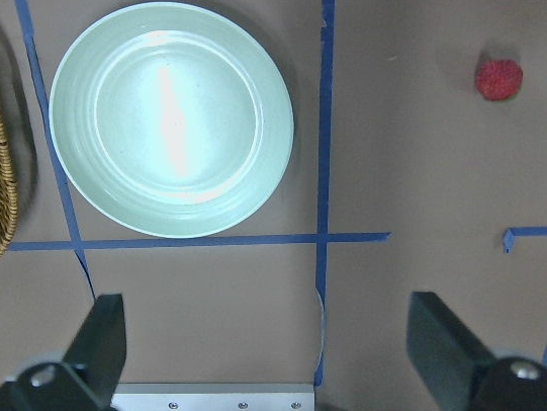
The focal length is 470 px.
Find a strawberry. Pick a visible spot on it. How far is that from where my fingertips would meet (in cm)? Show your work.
Where the fingertips would meet: pixel (264, 303), depth ≈ 15.9 cm
Strawberry: pixel (498, 78), depth ≈ 34.8 cm
Forward = object depth − fingertip depth = 34.8 − 15.9 = 18.9 cm
Right of the fingertips ≈ 18.6 cm
Down from the fingertips ≈ -12.0 cm
Straight-line distance = √(forward² + right² + down²) = √(18.9² + 18.6² + (-12.0)²) = 29.1 cm
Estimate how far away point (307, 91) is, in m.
0.39
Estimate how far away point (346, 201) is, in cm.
42.7
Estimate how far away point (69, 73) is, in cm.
36.9
